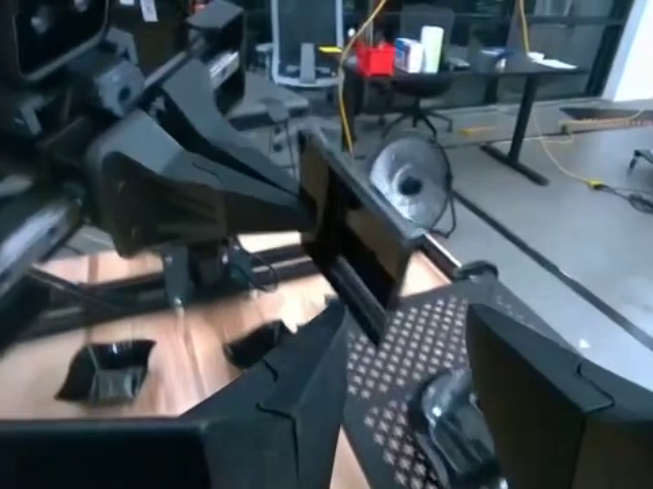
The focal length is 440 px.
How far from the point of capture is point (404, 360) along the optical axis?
38.2cm

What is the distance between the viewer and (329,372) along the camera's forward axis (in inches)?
3.15

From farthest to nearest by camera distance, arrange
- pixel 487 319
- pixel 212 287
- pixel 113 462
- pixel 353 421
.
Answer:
pixel 212 287
pixel 353 421
pixel 487 319
pixel 113 462

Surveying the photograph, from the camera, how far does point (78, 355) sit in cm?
54.4

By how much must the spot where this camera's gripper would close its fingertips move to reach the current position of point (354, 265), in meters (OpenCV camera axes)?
(-0.011, -0.011, 0.059)

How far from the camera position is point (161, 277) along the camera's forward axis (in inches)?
27.25

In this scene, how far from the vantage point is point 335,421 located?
0.284 ft

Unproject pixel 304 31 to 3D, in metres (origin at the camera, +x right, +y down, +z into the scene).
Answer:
(-0.147, -1.476, 3.076)

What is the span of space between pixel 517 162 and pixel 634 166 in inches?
40.74

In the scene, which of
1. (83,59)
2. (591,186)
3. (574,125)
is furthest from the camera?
(574,125)

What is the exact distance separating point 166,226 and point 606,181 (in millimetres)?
3600

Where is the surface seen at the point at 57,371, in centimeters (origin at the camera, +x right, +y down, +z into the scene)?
(-32.4, 15.5, 56.7)

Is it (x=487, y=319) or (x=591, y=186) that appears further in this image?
(x=591, y=186)

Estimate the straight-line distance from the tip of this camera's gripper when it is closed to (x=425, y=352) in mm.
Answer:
301

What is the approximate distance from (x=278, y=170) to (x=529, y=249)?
7.997 feet

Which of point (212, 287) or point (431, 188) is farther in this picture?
point (431, 188)

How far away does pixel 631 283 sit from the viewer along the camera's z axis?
2.084 metres

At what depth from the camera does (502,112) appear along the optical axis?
14.448 feet

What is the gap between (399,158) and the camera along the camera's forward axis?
2226mm

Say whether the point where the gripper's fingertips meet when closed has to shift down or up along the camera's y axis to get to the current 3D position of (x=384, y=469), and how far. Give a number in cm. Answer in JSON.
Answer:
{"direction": "down", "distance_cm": 13.7}

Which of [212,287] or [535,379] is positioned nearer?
[535,379]

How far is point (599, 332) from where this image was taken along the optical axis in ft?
5.924

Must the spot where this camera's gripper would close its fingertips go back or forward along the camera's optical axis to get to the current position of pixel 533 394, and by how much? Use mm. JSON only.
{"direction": "back", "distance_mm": 39}

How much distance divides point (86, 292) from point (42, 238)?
1.708 ft

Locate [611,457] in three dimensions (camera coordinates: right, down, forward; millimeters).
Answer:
(34, 26, 49)

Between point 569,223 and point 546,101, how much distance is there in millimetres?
2853

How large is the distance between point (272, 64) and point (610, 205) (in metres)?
2.560
